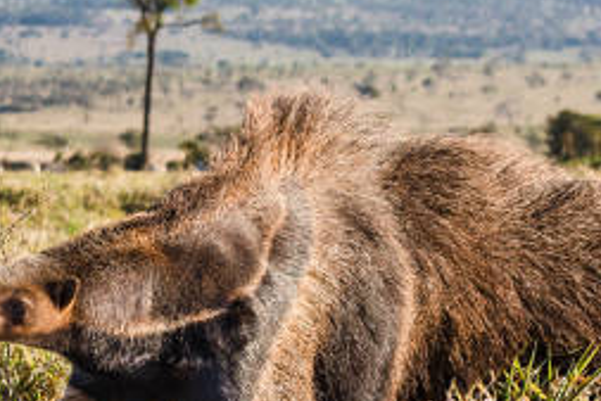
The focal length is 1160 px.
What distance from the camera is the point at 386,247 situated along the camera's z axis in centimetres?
327

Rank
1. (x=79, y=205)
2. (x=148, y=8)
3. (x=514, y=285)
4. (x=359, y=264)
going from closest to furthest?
(x=359, y=264) < (x=514, y=285) < (x=79, y=205) < (x=148, y=8)

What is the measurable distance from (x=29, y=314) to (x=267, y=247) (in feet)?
2.15

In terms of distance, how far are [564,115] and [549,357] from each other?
39.8 metres

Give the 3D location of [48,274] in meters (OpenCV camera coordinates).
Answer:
(-0.55, 0.16, 2.50)

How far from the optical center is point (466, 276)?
3.65 meters

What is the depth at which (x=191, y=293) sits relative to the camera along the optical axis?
262 cm

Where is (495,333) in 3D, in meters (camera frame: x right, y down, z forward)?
(0.60, 0.42, 3.81)

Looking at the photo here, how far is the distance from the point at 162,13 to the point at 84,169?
1355 cm

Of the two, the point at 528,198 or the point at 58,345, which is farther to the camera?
the point at 528,198

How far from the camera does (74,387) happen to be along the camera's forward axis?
2828 mm

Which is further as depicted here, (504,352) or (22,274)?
(504,352)

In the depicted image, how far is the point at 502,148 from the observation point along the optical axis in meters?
4.13

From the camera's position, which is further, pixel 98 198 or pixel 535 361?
pixel 98 198

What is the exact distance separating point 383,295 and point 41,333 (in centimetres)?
105

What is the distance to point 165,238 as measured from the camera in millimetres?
2735

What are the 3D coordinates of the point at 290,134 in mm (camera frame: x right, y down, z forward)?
(-29, -194, 3416)

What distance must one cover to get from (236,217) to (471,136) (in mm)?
1496

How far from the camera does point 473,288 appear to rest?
3.67 metres

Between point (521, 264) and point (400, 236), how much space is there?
55cm

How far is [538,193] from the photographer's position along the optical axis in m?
3.97

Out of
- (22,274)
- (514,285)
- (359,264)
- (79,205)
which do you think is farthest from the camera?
(79,205)

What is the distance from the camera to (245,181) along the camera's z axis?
3.14m
